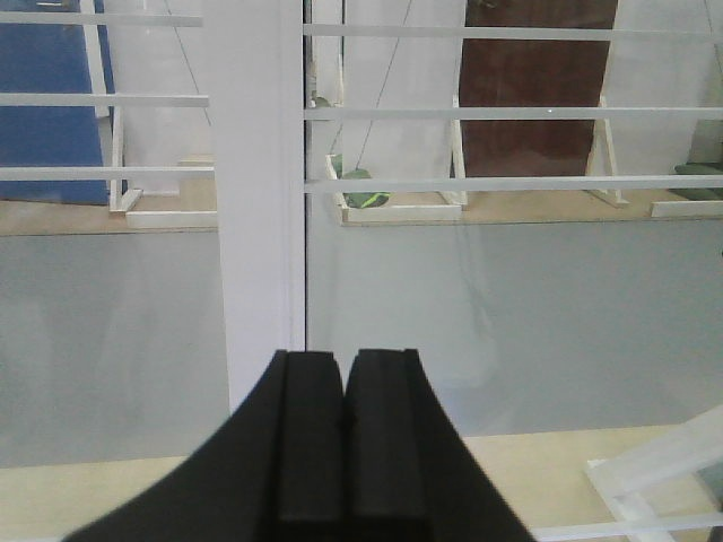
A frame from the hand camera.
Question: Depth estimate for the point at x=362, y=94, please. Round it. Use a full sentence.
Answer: Measured from the camera, the point at x=362, y=94 is 20 inches away.

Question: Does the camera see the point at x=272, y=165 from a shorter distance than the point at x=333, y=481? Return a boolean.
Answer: False

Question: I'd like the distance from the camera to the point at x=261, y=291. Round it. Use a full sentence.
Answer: The distance between the lens and the point at x=261, y=291 is 20 inches.

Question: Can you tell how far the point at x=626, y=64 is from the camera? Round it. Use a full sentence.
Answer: The point at x=626, y=64 appears at a camera distance of 19 inches.

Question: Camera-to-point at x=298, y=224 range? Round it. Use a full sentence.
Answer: Along the camera's viewing axis, the point at x=298, y=224 is 19 inches out.

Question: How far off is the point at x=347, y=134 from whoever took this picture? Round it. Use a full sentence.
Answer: Measured from the camera, the point at x=347, y=134 is 22 inches away.

